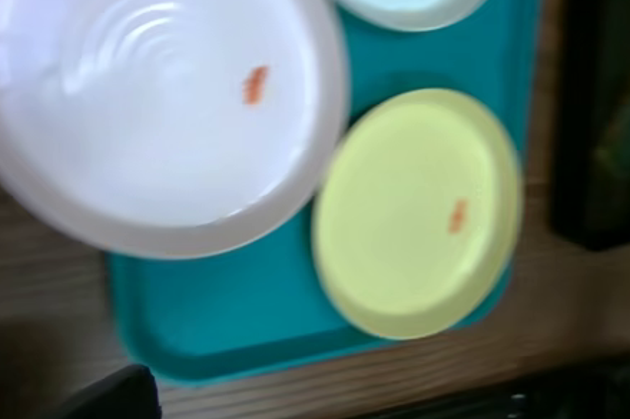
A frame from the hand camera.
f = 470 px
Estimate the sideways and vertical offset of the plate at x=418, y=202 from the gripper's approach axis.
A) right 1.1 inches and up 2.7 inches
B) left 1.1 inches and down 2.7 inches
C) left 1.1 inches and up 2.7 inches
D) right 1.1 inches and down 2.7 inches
D

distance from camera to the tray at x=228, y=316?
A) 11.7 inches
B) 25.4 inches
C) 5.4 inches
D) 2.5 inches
A

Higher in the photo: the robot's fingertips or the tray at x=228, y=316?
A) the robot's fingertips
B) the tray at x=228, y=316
B

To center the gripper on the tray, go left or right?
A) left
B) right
A

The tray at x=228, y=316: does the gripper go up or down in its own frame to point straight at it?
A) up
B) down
B

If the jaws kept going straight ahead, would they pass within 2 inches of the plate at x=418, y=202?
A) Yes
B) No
B

